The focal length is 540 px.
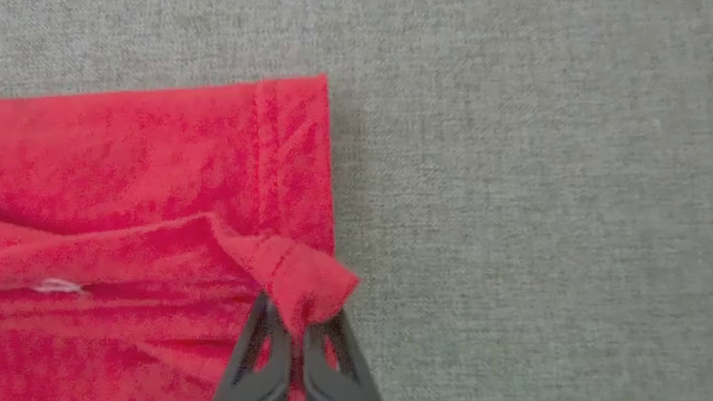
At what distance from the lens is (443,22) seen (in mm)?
147

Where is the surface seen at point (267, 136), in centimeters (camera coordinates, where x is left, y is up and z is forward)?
(2.1, 1.5, 12.5)

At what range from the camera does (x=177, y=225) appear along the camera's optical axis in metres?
0.12

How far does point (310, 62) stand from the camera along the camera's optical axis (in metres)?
0.14

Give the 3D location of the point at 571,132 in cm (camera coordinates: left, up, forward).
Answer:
(-5.3, 1.7, 14.2)

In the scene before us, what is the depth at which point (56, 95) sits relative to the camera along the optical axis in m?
0.14

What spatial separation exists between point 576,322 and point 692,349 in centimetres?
2.8

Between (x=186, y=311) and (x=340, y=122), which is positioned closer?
(x=186, y=311)

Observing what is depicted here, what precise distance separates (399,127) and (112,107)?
70 mm

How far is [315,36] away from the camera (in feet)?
0.47

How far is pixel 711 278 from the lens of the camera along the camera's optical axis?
0.14 metres

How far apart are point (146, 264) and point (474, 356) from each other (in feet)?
0.26

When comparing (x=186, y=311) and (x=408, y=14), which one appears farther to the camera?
(x=408, y=14)

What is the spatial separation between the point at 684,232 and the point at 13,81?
6.91 inches

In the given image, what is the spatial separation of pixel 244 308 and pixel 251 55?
67 mm

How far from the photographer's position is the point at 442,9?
148 millimetres

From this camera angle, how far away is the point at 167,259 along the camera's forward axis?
0.379 feet

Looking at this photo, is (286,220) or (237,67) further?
(237,67)

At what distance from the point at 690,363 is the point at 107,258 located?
0.14 m

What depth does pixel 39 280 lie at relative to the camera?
0.11 meters

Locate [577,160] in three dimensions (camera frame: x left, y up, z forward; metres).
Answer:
(-0.054, 0.010, 0.140)
